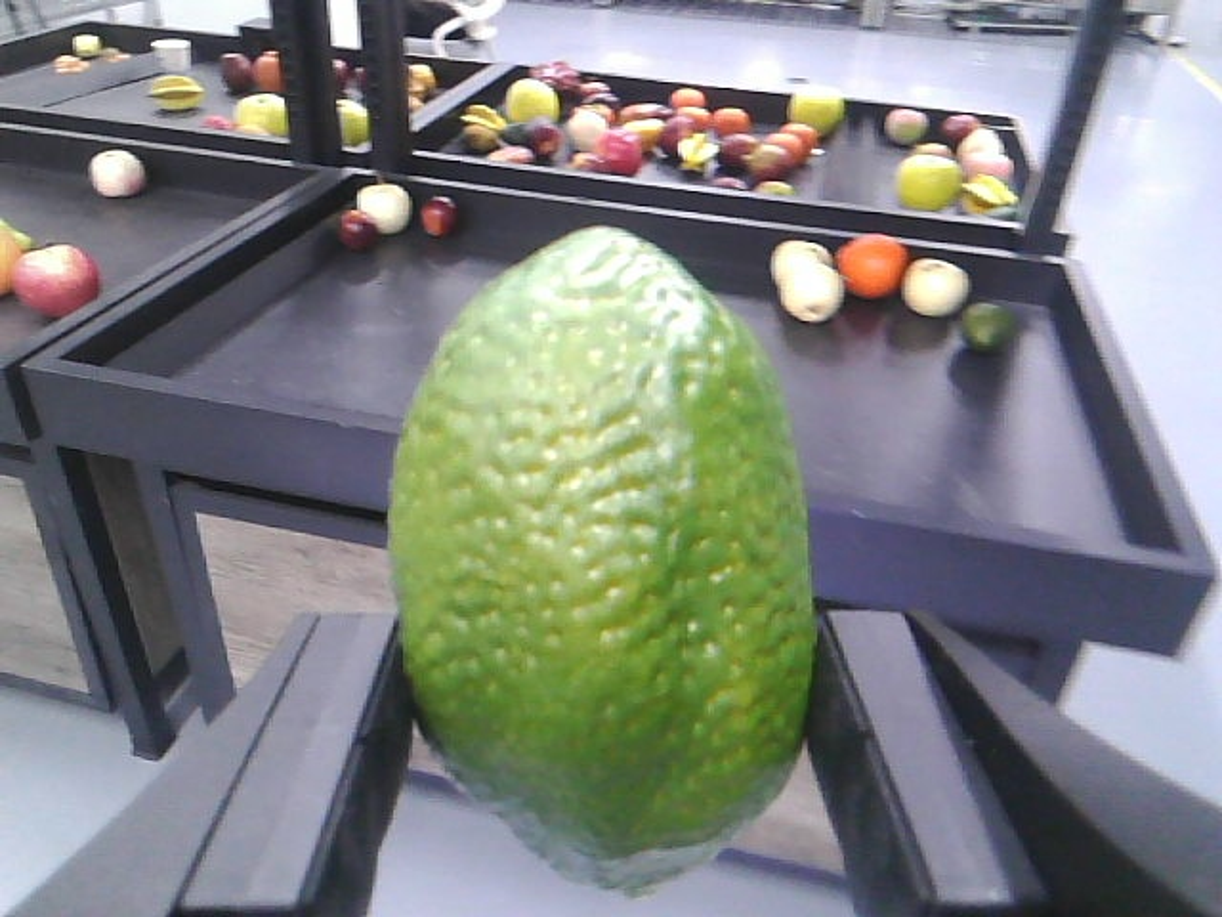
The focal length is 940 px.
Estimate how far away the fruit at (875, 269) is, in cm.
138.7
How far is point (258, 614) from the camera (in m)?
1.259
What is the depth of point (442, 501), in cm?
11.2
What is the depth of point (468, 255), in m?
1.488
